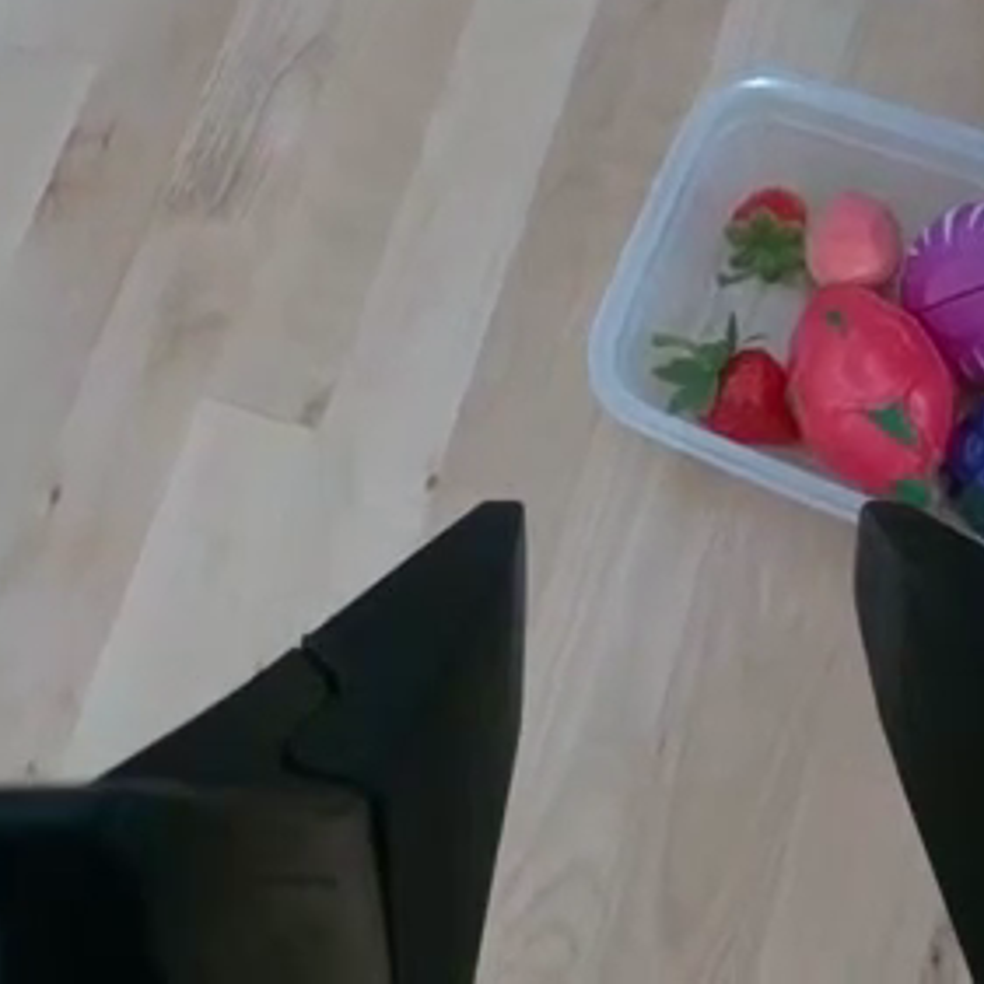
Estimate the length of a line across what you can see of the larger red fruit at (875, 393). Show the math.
Real size ≈ 4.5 cm
Edge pixels: (793, 393), (954, 393)
Size in pixels = 954 − 793 = 161 px
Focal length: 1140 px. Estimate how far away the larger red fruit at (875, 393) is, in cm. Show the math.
Depth = focal length × real size / size in pixels = 1140 × 4.5 / 161 = 31.9 cm
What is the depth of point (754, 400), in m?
0.348
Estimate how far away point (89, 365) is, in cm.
41.2
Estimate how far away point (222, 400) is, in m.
0.402
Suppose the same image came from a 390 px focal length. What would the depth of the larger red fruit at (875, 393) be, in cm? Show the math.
Depth = focal length × real size / size in pixels = 390 × 4.5 / 161 = 10.9 cm
